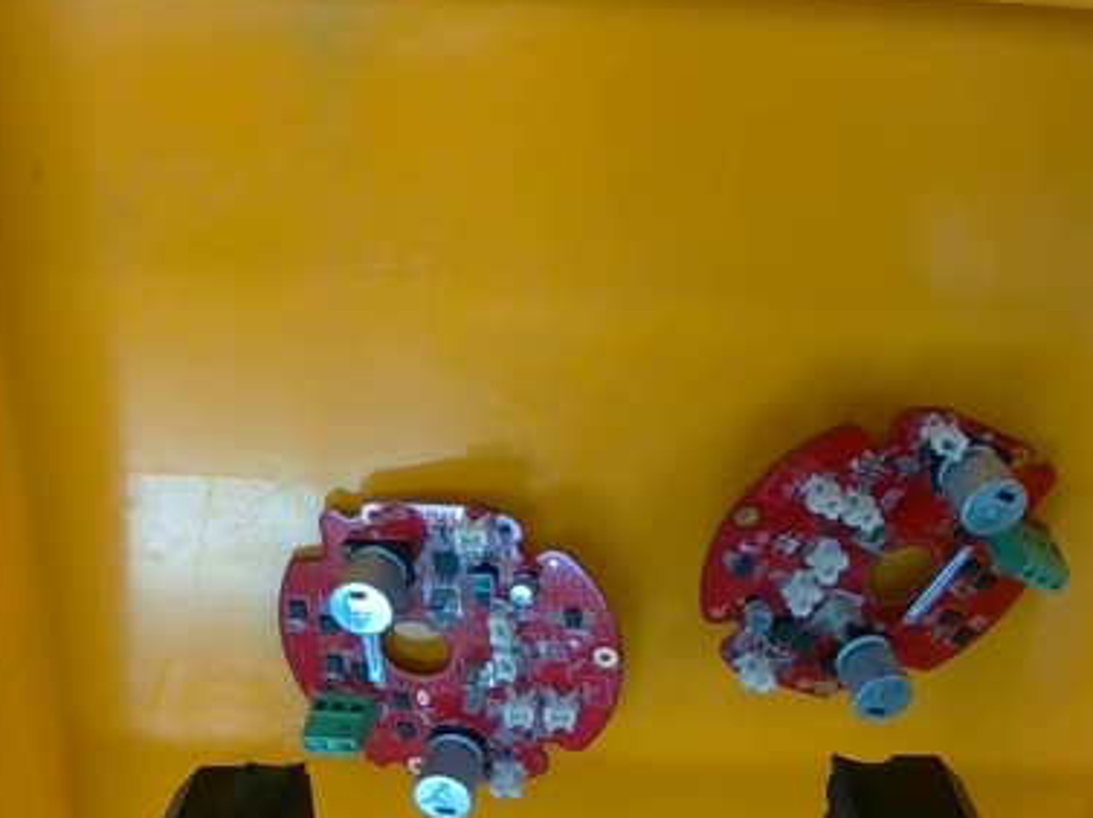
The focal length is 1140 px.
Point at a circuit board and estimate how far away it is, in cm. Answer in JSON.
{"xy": [389, 630], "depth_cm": 29.6}
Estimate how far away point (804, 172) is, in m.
0.255
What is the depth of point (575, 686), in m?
0.293
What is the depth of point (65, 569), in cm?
29.7
